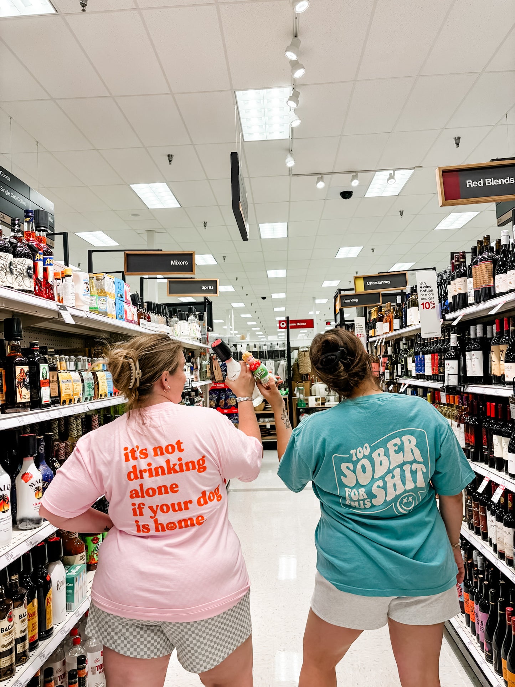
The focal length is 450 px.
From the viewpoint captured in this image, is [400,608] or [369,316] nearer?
[400,608]

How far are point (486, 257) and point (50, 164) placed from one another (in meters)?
5.95

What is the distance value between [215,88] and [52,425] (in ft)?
13.2

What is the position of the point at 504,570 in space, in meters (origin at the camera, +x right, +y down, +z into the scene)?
(1.14, 1.05, 2.07)

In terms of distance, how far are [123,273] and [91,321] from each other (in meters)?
2.22

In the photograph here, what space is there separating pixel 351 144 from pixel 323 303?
43.4 feet

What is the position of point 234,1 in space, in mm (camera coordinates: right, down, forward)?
(-190, -2801, 3650)

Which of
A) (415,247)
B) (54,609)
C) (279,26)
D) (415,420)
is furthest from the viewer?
(415,247)

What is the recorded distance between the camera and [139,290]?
13.8m

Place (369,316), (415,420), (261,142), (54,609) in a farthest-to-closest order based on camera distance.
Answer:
(369,316) → (261,142) → (54,609) → (415,420)

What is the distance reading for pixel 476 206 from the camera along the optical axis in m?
8.20

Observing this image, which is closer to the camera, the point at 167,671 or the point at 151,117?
the point at 167,671

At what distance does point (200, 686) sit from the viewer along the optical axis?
2436 mm

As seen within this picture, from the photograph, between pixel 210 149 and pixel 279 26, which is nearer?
pixel 279 26

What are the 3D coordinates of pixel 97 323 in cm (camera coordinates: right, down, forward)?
(-92, -11, 256)

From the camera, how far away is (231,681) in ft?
4.71

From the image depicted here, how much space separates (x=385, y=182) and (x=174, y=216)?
3767 millimetres

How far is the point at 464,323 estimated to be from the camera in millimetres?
3131

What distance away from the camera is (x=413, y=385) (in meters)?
4.78

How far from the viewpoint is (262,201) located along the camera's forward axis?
25.7 ft

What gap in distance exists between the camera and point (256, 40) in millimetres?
4078

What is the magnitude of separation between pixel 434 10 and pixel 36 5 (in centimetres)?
332

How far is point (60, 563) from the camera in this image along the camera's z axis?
199 cm
